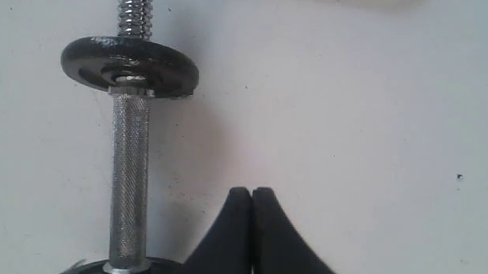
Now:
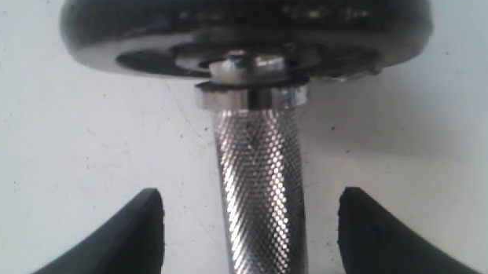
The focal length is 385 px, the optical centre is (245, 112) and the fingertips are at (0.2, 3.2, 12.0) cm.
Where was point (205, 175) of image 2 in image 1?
[108, 145]
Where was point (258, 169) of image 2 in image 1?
[129, 122]
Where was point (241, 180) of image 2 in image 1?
[122, 127]
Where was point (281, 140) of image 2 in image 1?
[140, 110]
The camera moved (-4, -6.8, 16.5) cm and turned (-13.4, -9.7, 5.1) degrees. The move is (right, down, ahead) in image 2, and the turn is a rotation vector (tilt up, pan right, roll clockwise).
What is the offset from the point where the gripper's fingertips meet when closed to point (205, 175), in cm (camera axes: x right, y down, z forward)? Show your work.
Match in image 1: (108, 145)
Lens distortion: small
With the camera's turn undone = (108, 145) rotated by (13.4, 9.7, -5.1) degrees = (177, 64)
Parallax in y = 64 - 175 = -111 px
Pixels from centre = 64 - 112 = -48 px
Depth = (focal length * move down - pixels from centre * move ahead) / parallax = (385 * (-6.8) - (-48) * 16.5) / (-111) = (-2618 - (-792)) / (-111) = -1826 / (-111) = 16.5 cm
Right of the camera = (x - centre x) * depth / focal length = (205 - 245) * 16.5 / 385 = -1.7 cm
Down from the camera = (y - centre y) * depth / focal length = (175 - 112) * 16.5 / 385 = 2.7 cm
From the fingertips = (right, down, depth) - fingertips = (-1.7, 2.7, 16.5) - (0.2, 3.2, 12.0) = (-1.9, -0.5, 4.5) cm
Would closing now pinch that exact spot? no
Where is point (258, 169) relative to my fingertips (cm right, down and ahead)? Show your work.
Match in image 1: (129, 122)
Lens distortion: small
With the camera's turn undone = (129, 122) rotated by (13.4, 9.7, -5.1) degrees = (193, 39)
Parallax in y = 39 - 169 = -130 px
Pixels from centre = 39 - 112 = -73 px
Depth = (focal length * move down - pixels from centre * move ahead) / parallax = (385 * (-6.8) - (-73) * 16.5) / (-130) = (-2618 - (-1204.5)) / (-130) = -1413.5 / (-130) = 10.9 cm
Right of the camera = (x - centre x) * depth / focal length = (258 - 245) * 10.9 / 385 = 0.4 cm
Down from the camera = (y - centre y) * depth / focal length = (169 - 112) * 10.9 / 385 = 1.6 cm
From the fingertips = (right, down, depth) - fingertips = (0.4, 1.6, 10.9) - (0.2, 3.2, 12.0) = (0.2, -1.6, -1.1) cm
Would closing now pinch that exact spot? no
